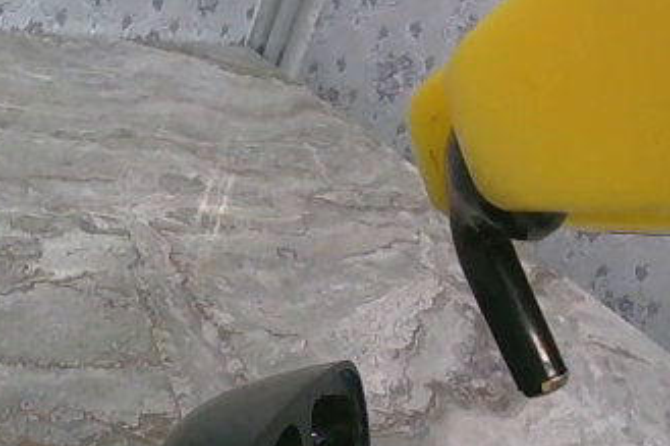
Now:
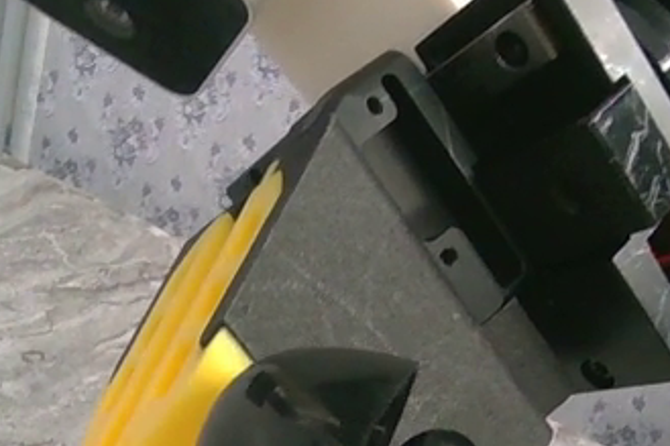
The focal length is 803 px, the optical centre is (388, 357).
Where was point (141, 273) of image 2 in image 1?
[392, 201]
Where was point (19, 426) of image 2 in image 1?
[268, 314]
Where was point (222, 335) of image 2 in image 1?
moved
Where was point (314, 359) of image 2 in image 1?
moved
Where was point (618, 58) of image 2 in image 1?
out of view
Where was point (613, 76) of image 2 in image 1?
out of view
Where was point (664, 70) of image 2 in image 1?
out of view
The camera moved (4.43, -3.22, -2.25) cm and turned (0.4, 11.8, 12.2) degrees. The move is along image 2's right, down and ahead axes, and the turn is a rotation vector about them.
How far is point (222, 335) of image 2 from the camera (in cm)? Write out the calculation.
Same point in image 1: it moved, so can't triangulate
Depth by eye ≈ 10.0 cm
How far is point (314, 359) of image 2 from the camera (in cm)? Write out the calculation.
Same point in image 1: it moved, so can't triangulate
Depth by eye ≈ 7.6 cm
